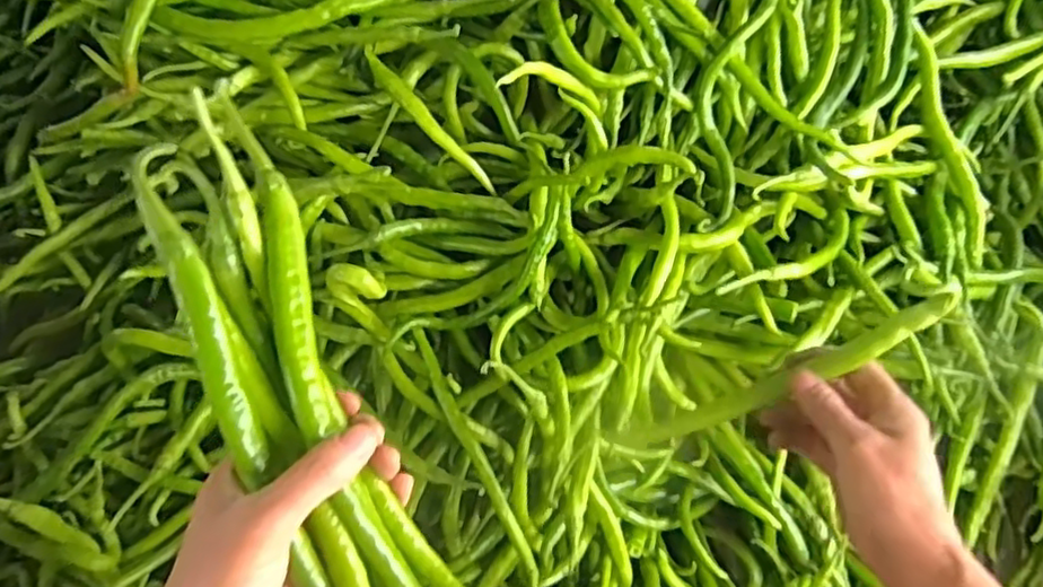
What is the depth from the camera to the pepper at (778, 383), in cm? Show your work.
Edges: (626, 446), (958, 301)
Real size across the line of sight ≈ 21.7 cm
Size in pixels = sqrt((958 - 626)^2 + (446 - 301)^2) = 362 px
Focal length ≈ 750 px
Distance = focal length * real size / size in pixels = 750 * 21.7 / 362 = 45.0 cm
